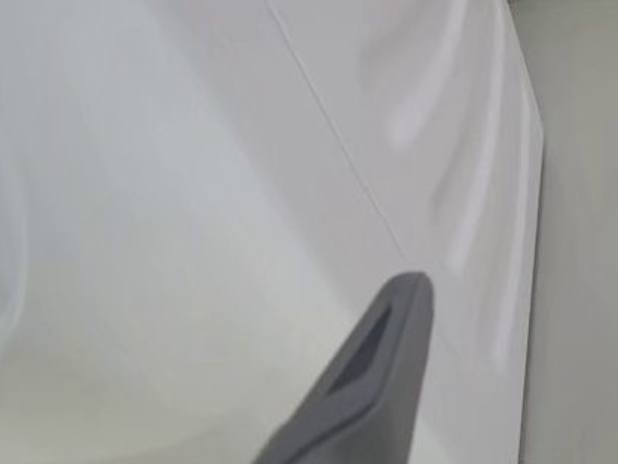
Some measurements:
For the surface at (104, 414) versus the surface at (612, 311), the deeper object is the surface at (612, 311).
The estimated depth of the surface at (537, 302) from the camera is 58.1 cm.
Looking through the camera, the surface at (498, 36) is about 59.2 cm away.
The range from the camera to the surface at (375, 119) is 34.1 cm.
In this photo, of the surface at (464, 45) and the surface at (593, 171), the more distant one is the surface at (593, 171).
